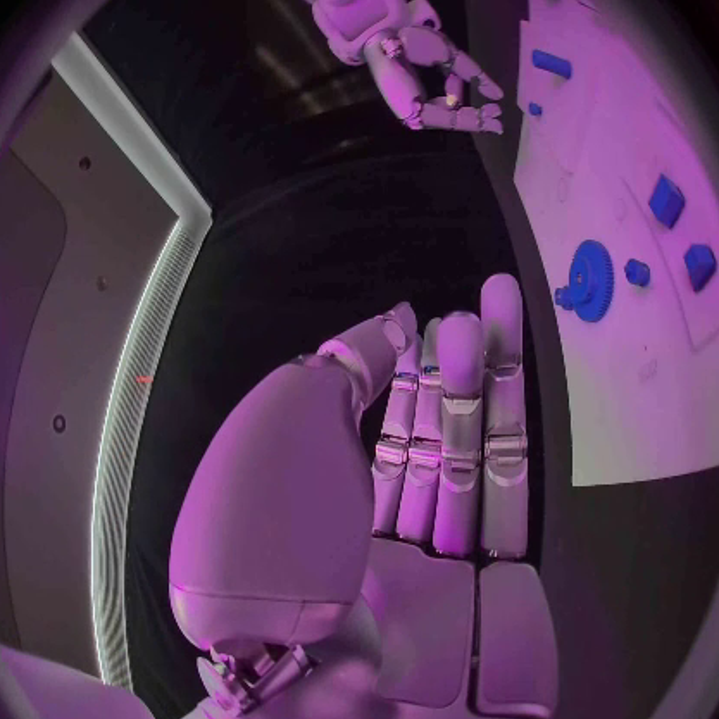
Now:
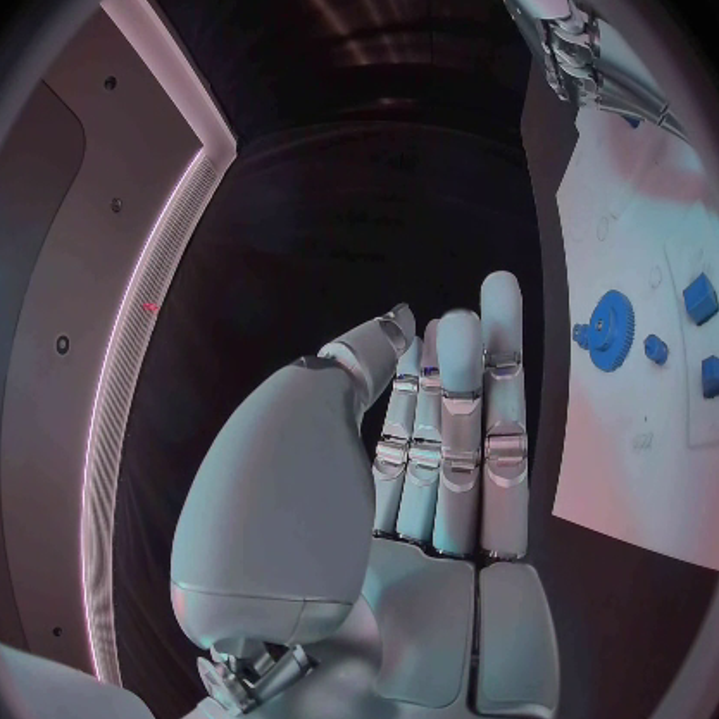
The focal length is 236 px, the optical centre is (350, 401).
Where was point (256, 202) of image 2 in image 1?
[235, 263]
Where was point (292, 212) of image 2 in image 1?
[270, 266]
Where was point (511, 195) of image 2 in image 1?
[474, 199]
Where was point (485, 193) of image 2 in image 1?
[450, 205]
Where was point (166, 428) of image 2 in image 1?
[169, 498]
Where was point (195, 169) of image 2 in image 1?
[174, 241]
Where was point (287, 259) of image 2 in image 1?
[270, 311]
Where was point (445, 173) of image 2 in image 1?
[410, 195]
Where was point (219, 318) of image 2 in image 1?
[212, 380]
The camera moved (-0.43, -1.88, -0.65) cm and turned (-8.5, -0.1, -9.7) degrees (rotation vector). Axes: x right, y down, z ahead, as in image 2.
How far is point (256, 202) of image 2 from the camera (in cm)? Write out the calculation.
In image 1: (235, 263)
Lens distortion: too large to triangulate
Estimated depth ≈ 91.1 cm
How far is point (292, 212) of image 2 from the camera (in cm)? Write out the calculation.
In image 1: (270, 266)
Lens distortion: too large to triangulate
Estimated depth ≈ 80.4 cm
